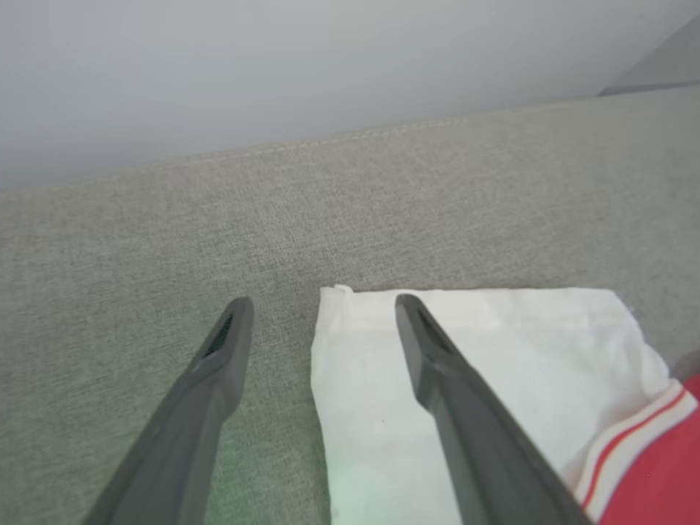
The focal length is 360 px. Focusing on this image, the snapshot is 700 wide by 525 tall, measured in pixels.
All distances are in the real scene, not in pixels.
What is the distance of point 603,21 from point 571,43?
32 mm

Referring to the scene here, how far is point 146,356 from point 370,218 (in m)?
0.13

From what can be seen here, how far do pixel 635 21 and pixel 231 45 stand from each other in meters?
0.42

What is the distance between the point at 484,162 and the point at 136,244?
0.21 meters

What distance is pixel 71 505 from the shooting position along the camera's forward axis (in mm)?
119

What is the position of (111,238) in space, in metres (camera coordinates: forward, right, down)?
(0.155, -0.109, -0.011)

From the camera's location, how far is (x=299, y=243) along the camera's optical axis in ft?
0.59

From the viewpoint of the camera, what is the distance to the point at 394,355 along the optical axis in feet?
0.55

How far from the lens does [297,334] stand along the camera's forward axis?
6.39 inches

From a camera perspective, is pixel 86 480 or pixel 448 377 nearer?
pixel 448 377

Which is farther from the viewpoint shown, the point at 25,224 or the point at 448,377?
the point at 25,224

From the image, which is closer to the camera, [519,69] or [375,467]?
[375,467]

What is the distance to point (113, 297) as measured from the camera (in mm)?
146

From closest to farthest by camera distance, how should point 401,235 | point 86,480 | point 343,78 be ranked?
point 86,480 → point 401,235 → point 343,78

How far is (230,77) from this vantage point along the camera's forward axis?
0.925 feet

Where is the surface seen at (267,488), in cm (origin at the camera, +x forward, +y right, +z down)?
(13.8, -3.2, 8.8)

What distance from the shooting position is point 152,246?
15.8cm

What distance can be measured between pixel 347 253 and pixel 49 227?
0.14m

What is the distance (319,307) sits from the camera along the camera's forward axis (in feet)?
0.55

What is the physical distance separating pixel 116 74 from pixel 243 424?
26.0 cm

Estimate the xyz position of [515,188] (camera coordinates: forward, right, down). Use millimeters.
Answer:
(232, 105, -47)

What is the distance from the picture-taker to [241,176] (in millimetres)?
185

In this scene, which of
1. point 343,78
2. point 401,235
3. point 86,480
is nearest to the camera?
point 86,480
